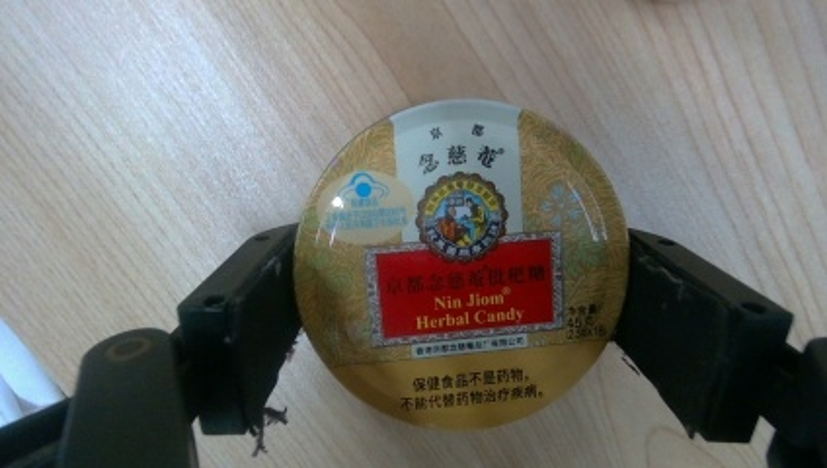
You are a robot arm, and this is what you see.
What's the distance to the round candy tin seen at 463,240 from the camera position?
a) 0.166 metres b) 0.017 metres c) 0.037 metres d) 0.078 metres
d
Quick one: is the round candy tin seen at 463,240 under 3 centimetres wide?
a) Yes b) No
b
